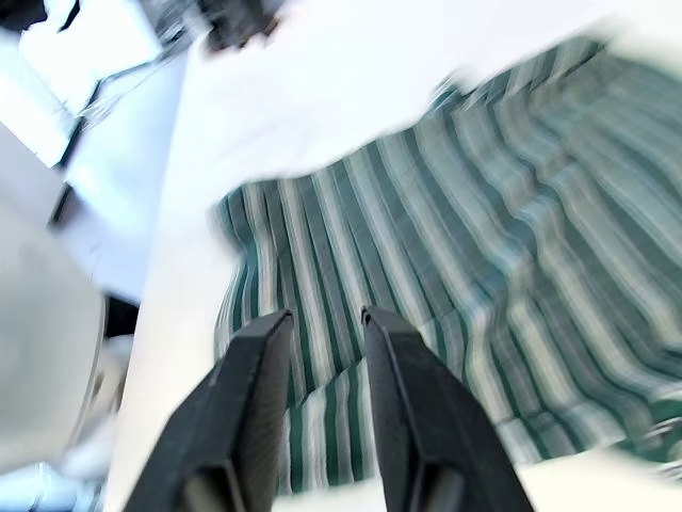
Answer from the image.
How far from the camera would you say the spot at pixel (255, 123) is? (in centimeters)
That's 39.2 cm.
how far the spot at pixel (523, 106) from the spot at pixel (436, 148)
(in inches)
Best guess: 3.2 in.
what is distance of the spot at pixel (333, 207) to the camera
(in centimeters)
About 28.7 cm from the camera.
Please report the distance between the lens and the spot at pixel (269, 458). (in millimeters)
68 mm.
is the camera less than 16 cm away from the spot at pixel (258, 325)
Yes.
